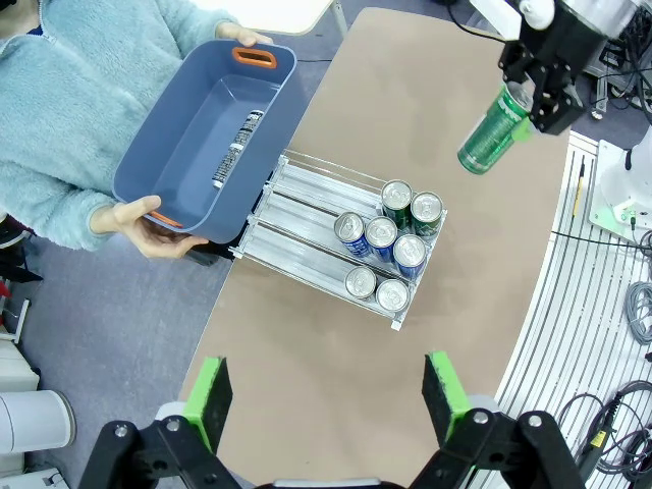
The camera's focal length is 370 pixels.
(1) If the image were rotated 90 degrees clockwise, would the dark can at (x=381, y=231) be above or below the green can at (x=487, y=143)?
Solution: Above
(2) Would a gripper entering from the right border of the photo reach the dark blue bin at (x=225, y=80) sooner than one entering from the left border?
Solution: No
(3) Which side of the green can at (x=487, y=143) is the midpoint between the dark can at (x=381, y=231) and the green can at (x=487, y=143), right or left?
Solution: Left
